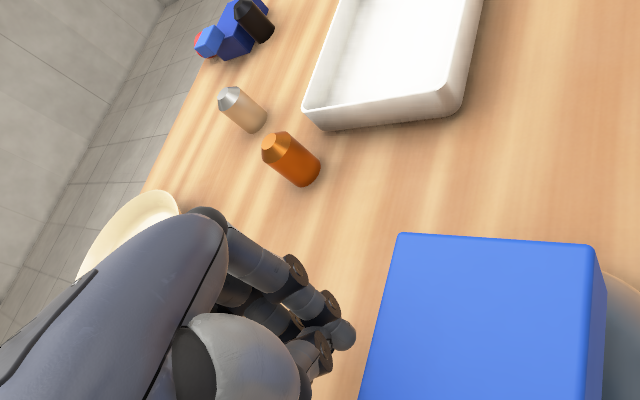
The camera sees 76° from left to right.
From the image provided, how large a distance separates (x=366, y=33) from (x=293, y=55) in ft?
0.303

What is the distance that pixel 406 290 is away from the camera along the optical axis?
0.122m

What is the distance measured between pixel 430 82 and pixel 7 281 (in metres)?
3.544

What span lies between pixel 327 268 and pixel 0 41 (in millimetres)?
3611

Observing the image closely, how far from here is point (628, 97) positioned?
8.21 inches

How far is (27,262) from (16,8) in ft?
5.974

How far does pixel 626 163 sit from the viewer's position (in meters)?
0.196

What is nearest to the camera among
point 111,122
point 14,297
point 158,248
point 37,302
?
point 158,248

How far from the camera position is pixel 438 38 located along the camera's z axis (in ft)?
0.998

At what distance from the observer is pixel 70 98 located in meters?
3.203

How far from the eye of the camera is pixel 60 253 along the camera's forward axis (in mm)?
2664

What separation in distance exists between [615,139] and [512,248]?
0.141 meters

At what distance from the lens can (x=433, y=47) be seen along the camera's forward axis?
0.303 m

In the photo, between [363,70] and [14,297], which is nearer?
[363,70]

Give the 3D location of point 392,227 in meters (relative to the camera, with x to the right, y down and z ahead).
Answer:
(0.046, 0.017, 0.257)

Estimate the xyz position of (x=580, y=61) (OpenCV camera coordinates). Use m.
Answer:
(0.148, -0.079, 0.233)

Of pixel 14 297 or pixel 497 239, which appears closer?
pixel 497 239

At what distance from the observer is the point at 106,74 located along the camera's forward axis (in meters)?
3.408

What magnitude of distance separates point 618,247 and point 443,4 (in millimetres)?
223

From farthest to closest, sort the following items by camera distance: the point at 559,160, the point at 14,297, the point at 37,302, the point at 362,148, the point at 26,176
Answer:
the point at 26,176 → the point at 14,297 → the point at 37,302 → the point at 362,148 → the point at 559,160

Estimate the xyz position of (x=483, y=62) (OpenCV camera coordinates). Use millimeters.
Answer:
(109, -92, 273)

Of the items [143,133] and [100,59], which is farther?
[100,59]

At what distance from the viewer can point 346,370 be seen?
9.14 inches
